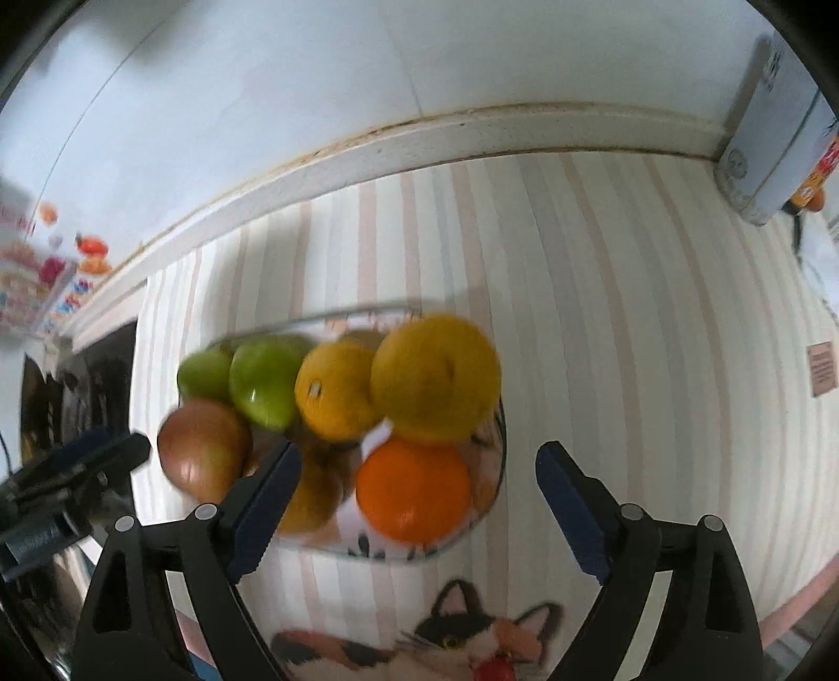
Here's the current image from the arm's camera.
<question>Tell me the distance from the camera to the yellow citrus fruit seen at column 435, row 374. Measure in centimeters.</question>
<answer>13.4 cm</answer>
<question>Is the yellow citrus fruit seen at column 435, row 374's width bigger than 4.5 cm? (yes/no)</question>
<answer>yes</answer>
